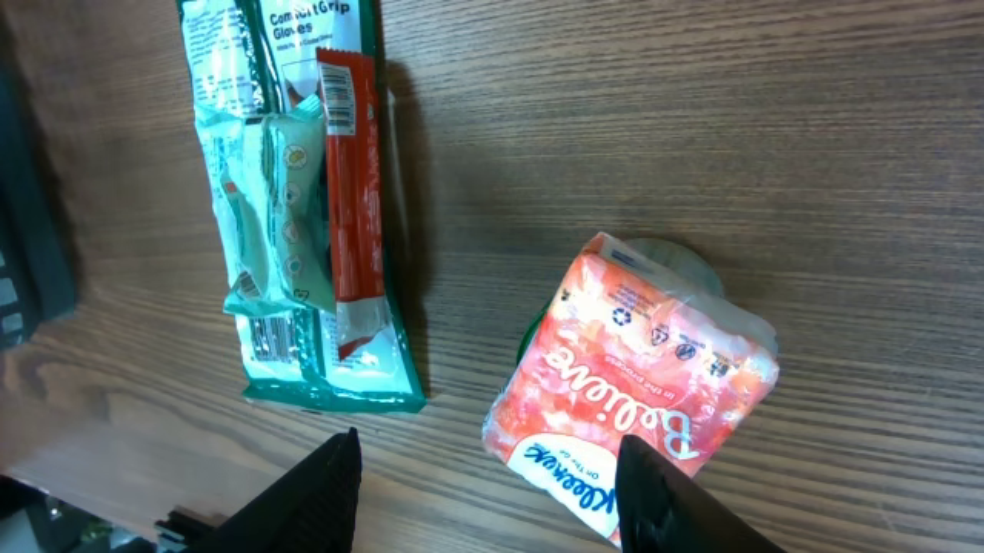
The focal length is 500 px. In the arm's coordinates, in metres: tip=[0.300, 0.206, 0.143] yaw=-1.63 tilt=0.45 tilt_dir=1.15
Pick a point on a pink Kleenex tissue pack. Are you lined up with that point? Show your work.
Pink Kleenex tissue pack: at (631, 369)
Where the gripper would land: (555, 365)
Gap right in the picture ≈ 0.019 m
Gap up in the picture ≈ 0.003 m
Picture right, in the arm's axes = (cos(yaw), sin(yaw)) = (cos(-1.63), sin(-1.63)) = (-0.059, -0.998)
Picture up, in the arm's axes = (-sin(yaw), cos(yaw)) = (0.998, -0.059)
Move = gap right * picture right + gap up * picture up = 0.019 * (-0.059, -0.998) + 0.003 * (0.998, -0.059) = (0.002, -0.019) m
New position = tip + move = (0.300, 0.206) + (0.002, -0.019) = (0.302, 0.187) m
Length of the move = sqrt(0.002^2 + (-0.019)^2) = 0.019 m
Lined up (within 0.02 m)? 0.019 < 0.02, so yes
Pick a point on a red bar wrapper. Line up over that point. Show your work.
Red bar wrapper: at (352, 183)
Where the gripper would land: (555, 365)
Gap right in the picture ≈ -0.130 m
Gap up in the picture ≈ 0.036 m
Picture right, in the arm's axes = (cos(yaw), sin(yaw)) = (cos(-1.63), sin(-1.63)) = (-0.059, -0.998)
Picture up, in the arm's axes = (-sin(yaw), cos(yaw)) = (0.998, -0.059)
Move = gap right * picture right + gap up * picture up = -0.130 * (-0.059, -0.998) + 0.036 * (0.998, -0.059) = (0.044, 0.128) m
New position = tip + move = (0.300, 0.206) + (0.044, 0.128) = (0.344, 0.334) m
Length of the move = sqrt(0.044^2 + 0.128^2) = 0.135 m
Lined up before the move (within 0.02 m)? 0.135 >= 0.02, so no
